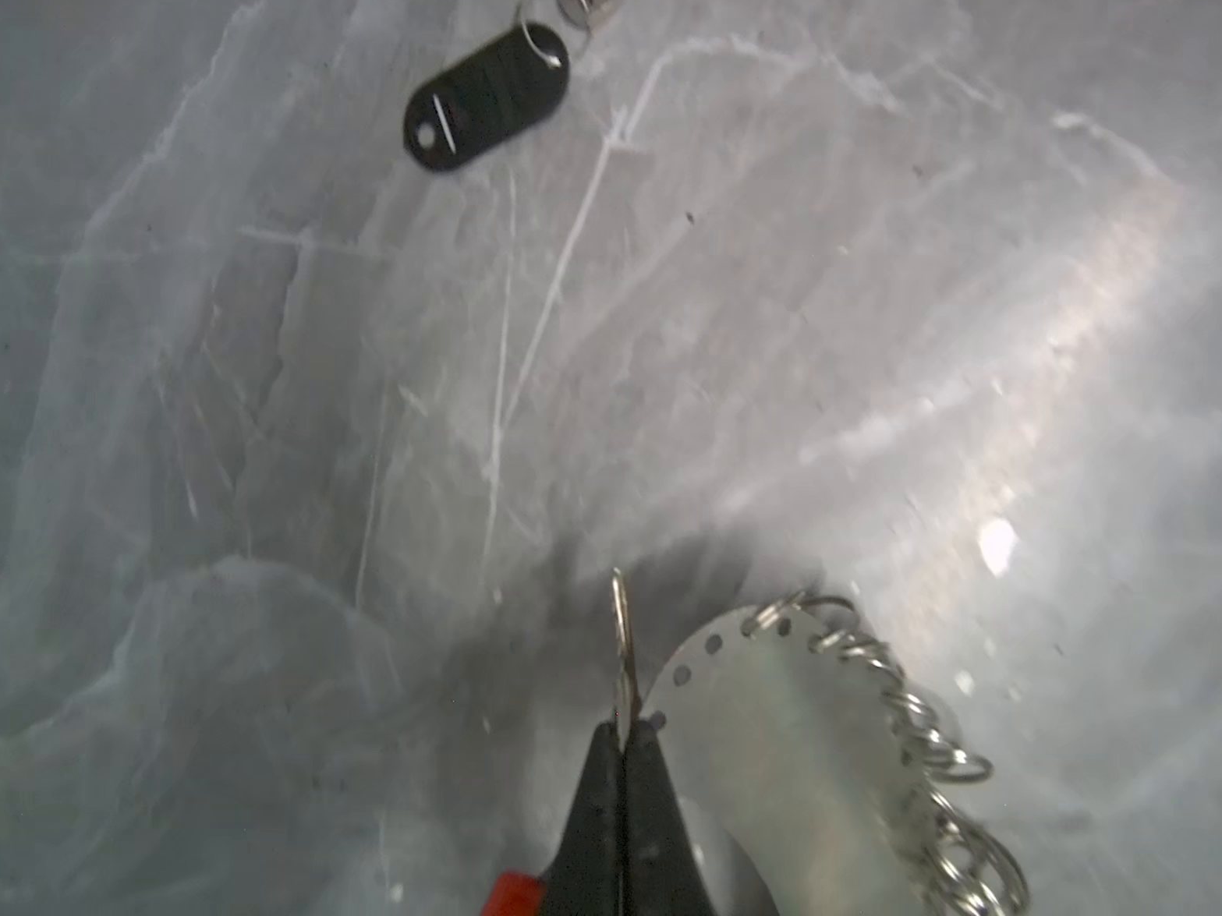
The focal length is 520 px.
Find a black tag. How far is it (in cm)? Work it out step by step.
Position in the image: (500, 89)
Endpoints: (407, 149), (566, 49)
Size in the image = √((566 − 407)² + (149 − 49)²) = 188 px
Actual size ≈ 5.0 cm
Distance from the camera = focal length × actual size / size in the image = 520 × 5.0 / 188 = 13.8 cm
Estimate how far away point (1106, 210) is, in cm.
12.1
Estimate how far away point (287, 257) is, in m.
0.155
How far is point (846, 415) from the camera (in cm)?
13.5
